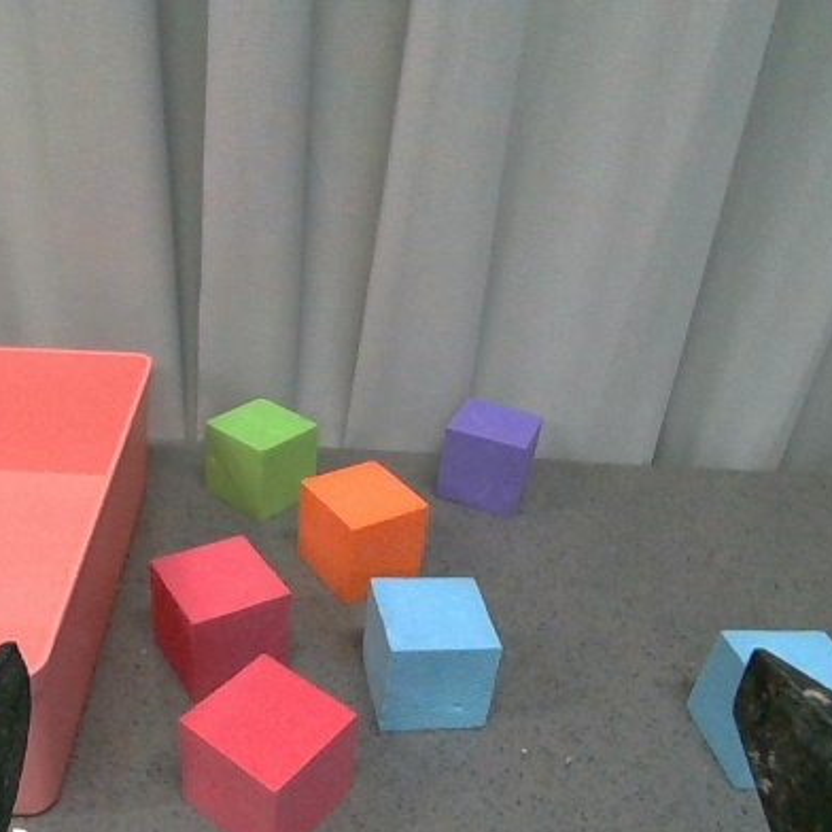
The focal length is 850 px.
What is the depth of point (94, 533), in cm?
43.5
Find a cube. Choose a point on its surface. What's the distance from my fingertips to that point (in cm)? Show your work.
Where the fingertips would meet: at (384, 675), depth ~ 10.2 cm
Cube: at (268, 743), depth ~ 37.7 cm
Ahead = object depth - fingertip depth = 37.7 - 10.2 = 27.5 cm
Right of the fingertips ~ -2.3 cm
Down from the fingertips ~ 8.0 cm
Total distance = sqrt(ahead**2 + right**2 + down**2) = sqrt(27.5**2 + (-2.3)**2 + 8.0**2) = 28.7 cm
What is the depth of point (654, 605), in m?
0.571
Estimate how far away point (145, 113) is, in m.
0.583
